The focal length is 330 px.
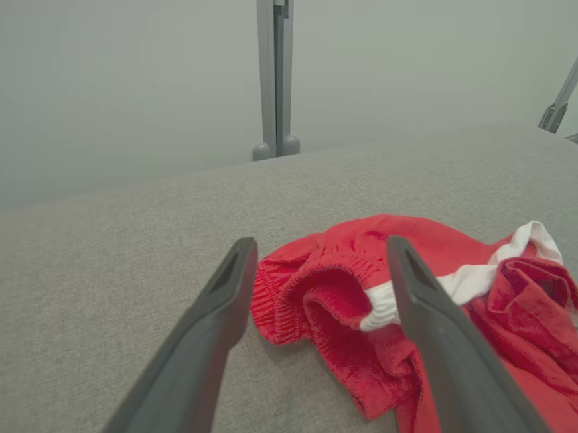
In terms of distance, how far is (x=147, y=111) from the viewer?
1.910 feet

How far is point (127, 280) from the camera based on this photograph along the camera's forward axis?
0.25 m

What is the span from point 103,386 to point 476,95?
1.02 metres

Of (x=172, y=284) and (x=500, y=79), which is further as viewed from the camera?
(x=500, y=79)

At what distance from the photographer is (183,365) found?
66 mm

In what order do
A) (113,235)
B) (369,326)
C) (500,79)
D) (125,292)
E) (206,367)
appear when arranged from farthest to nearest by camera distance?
(500,79)
(113,235)
(125,292)
(369,326)
(206,367)

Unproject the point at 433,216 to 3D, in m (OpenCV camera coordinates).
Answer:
(0.138, 0.000, 0.300)

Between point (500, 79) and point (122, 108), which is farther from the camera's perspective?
point (500, 79)

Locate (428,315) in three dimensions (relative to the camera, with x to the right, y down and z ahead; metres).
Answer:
(0.032, 0.023, 0.071)

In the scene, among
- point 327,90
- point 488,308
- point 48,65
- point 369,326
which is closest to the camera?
point 369,326

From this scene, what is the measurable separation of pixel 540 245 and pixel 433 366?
0.748ft

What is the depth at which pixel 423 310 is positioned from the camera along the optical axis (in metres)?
0.07

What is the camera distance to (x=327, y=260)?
15.5 cm

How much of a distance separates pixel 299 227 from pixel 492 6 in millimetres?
801

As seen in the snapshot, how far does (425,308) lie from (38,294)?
269mm

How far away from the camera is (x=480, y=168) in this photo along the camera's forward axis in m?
0.38

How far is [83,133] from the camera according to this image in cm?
56.6

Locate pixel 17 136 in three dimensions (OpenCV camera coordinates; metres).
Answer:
(-0.407, -0.121, 0.531)

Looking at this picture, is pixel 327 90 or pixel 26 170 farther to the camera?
pixel 327 90

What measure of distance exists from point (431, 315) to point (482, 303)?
13.0cm

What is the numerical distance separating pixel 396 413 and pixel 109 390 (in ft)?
0.52

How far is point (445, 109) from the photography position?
84.7 centimetres

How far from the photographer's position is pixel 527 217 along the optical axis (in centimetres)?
30.2
